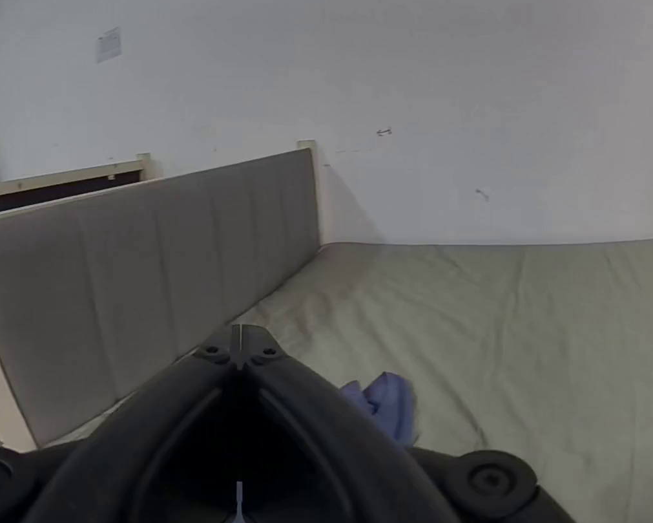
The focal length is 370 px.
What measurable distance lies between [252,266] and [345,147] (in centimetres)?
61.0

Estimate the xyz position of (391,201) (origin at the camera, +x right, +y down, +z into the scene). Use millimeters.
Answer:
(234, -204, 1290)

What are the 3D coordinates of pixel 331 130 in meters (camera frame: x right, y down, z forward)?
(0.026, -0.465, 1.264)

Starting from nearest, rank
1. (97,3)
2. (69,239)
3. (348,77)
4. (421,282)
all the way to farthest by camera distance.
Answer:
(69,239), (421,282), (348,77), (97,3)

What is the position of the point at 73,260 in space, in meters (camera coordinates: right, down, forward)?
(-0.352, 0.016, 0.439)

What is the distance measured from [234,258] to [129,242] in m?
0.31

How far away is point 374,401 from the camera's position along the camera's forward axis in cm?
54.4

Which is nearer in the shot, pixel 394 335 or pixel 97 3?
pixel 394 335

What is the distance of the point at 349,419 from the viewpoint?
0.249 feet

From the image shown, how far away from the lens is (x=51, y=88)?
167.9 centimetres

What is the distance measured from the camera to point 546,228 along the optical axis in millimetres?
1146

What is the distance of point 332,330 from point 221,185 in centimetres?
39.4

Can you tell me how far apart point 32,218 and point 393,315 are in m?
0.72

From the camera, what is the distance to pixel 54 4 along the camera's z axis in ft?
4.75

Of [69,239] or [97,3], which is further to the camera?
[97,3]

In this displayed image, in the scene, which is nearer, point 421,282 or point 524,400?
point 524,400

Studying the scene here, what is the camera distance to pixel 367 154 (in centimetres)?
125.8

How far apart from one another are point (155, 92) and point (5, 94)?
5.946ft

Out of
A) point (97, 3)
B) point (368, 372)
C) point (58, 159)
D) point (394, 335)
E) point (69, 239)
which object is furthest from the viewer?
point (58, 159)

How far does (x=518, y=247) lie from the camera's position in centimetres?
113.5

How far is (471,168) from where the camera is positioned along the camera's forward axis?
116.2 cm

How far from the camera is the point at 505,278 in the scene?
93.5 cm

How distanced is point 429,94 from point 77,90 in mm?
1907
